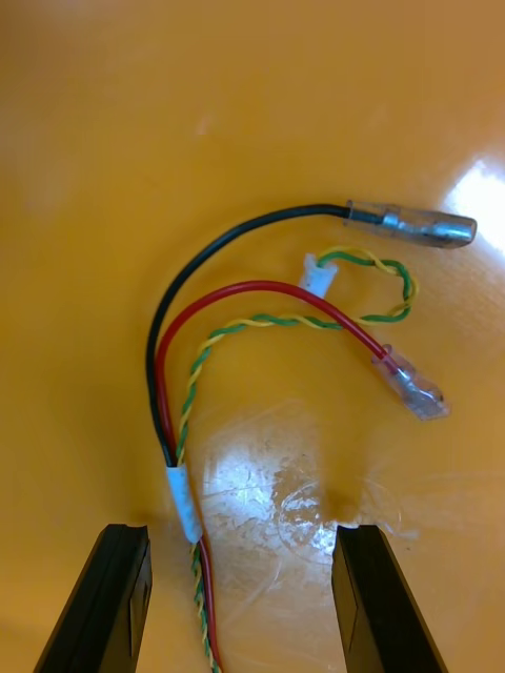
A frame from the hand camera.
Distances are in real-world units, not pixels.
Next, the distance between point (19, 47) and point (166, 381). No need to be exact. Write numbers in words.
Seven centimetres
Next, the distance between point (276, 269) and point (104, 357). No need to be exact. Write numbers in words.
Four centimetres
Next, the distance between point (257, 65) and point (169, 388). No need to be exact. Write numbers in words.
Six centimetres
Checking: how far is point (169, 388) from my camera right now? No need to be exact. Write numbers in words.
Nine centimetres
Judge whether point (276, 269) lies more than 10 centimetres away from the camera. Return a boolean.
False
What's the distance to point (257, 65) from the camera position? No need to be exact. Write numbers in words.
Seven centimetres
